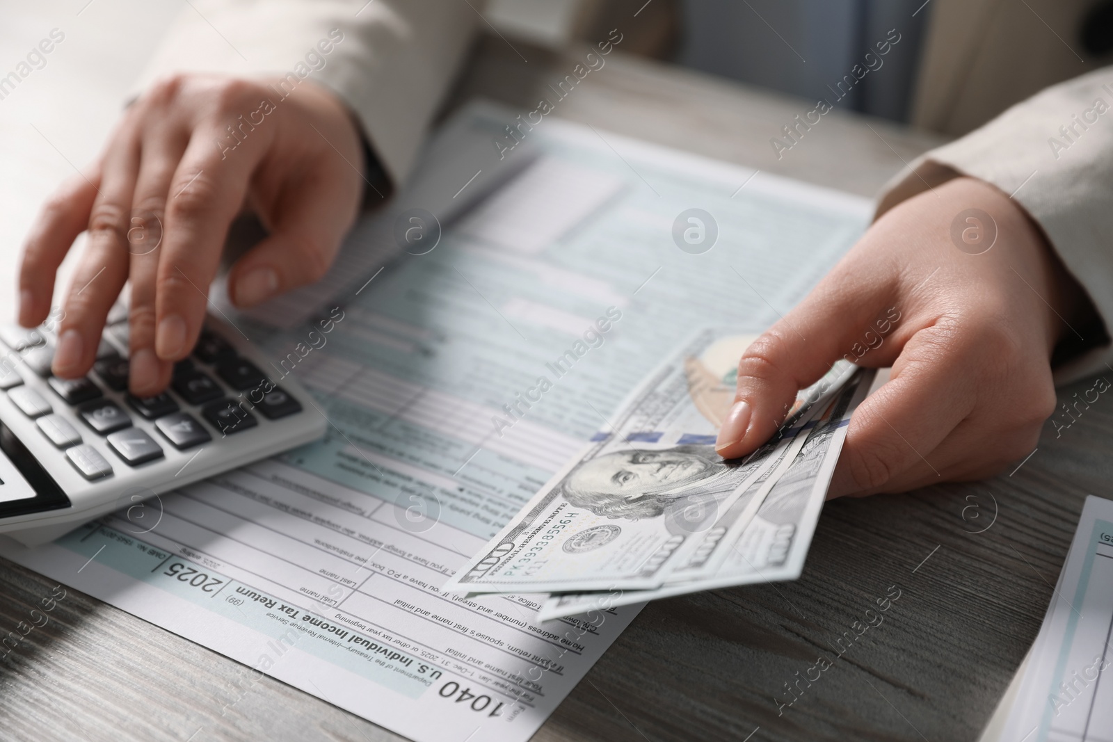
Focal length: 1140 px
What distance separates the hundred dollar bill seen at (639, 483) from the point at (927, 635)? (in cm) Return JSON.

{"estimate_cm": 7.8}

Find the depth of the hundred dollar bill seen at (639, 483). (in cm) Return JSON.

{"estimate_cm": 29.2}

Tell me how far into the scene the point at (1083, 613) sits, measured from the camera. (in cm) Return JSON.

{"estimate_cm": 27.3}

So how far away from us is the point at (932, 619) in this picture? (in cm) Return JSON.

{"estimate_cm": 27.5}

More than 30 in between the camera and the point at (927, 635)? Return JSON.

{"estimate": false}

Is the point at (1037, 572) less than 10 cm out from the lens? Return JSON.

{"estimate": false}

